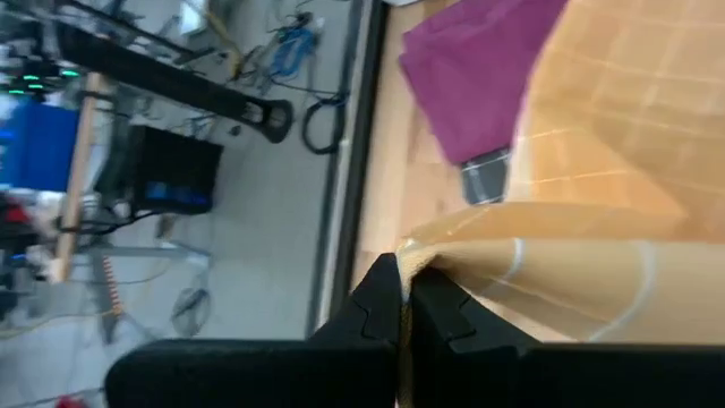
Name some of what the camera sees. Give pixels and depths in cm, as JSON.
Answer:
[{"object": "grey cloth", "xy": [487, 179], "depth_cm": 32.6}]

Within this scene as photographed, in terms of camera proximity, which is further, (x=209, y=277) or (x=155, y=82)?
(x=209, y=277)

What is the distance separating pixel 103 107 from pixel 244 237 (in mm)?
1012

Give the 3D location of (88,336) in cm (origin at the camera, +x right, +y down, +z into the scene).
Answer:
(-281.5, 130.4, 368.9)

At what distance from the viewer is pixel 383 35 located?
45.1 cm

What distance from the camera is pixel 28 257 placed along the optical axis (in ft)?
6.552

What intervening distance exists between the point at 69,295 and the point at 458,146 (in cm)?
519.4

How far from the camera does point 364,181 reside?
44.4 cm

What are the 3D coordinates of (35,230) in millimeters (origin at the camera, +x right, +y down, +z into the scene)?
(-1852, 128, 2036)

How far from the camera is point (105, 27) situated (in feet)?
7.784

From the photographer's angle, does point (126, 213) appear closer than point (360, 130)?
No

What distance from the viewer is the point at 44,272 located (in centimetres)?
189.1

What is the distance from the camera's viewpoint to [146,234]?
307.1 cm

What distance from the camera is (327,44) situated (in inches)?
72.08

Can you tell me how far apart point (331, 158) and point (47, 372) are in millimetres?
5173

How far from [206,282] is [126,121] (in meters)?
1.094

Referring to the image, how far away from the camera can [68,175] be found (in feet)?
5.918

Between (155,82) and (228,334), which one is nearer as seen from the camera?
(155,82)
